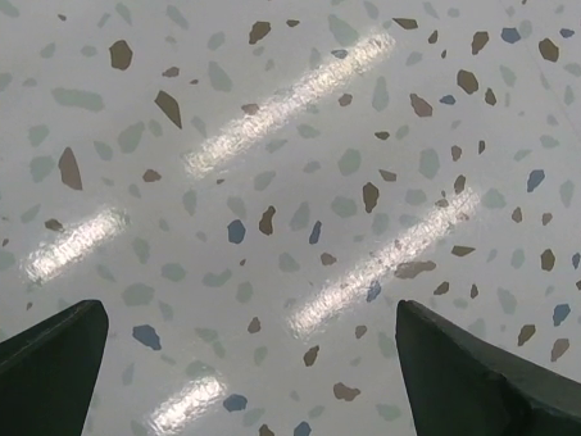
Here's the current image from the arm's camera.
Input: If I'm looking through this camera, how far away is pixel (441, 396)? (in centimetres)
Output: 11 cm or so.
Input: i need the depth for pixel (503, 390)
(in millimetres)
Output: 83 mm from the camera.
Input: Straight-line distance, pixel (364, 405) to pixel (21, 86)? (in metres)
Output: roughly 0.31 m
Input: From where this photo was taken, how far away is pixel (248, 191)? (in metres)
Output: Looks like 0.33 m.
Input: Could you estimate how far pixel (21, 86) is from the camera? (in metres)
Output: About 0.31 m from the camera.
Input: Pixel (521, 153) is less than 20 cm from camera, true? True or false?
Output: False
